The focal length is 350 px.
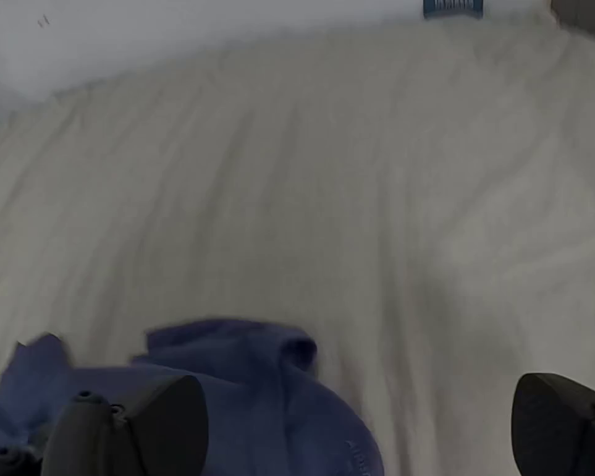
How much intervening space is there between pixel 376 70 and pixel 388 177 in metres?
0.271

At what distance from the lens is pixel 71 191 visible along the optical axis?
16.83 inches

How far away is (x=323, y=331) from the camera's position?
0.750 feet

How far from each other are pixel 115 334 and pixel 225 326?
0.354 ft

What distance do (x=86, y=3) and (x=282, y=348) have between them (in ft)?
3.909

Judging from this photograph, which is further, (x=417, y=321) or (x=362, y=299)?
(x=362, y=299)

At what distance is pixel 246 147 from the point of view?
1.299 feet

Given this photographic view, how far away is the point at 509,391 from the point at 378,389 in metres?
0.080

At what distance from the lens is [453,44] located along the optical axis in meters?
0.534

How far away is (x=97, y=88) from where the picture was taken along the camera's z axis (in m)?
0.806

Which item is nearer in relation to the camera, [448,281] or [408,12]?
[448,281]

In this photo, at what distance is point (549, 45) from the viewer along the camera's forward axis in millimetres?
466

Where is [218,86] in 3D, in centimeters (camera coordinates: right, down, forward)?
(-14.6, -25.8, 57.0)

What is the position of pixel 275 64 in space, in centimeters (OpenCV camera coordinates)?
(-5.1, -31.7, 59.9)

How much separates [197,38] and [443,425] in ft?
3.524

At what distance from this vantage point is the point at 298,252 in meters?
0.277

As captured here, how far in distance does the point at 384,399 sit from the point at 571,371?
120mm

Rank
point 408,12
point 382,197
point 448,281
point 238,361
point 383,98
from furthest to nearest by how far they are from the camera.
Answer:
point 408,12 → point 383,98 → point 382,197 → point 448,281 → point 238,361

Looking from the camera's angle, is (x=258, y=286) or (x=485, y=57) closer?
(x=258, y=286)

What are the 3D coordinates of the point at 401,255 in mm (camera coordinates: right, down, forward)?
(76, 14, 252)

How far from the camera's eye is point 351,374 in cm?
20.5

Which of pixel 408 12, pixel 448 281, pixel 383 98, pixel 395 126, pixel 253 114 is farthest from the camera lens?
pixel 408 12

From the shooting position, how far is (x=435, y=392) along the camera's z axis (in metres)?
0.183
